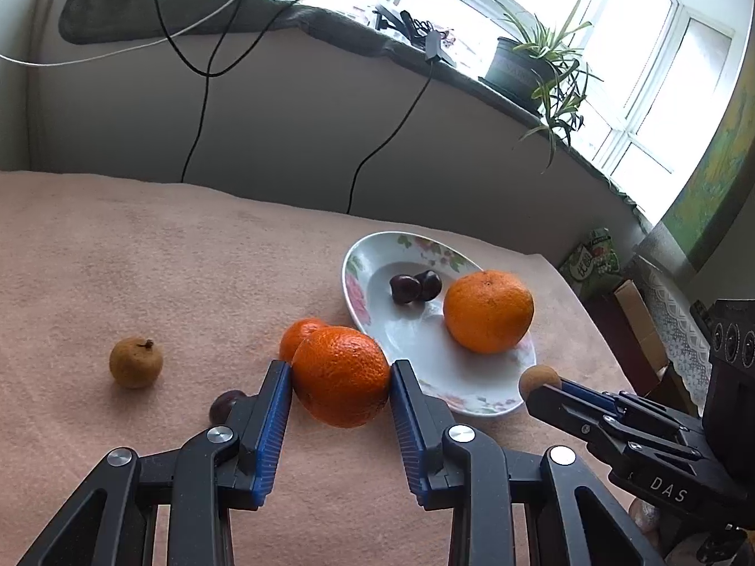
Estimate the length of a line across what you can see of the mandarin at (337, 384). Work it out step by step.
Actual size ≈ 3.4 cm
Edge pixels: (321, 421), (360, 332)
Size in the image = √((360 − 321)² + (421 − 332)²) = 97 px
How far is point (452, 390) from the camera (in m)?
0.22
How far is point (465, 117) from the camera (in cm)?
45.2
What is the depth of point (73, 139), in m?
0.33
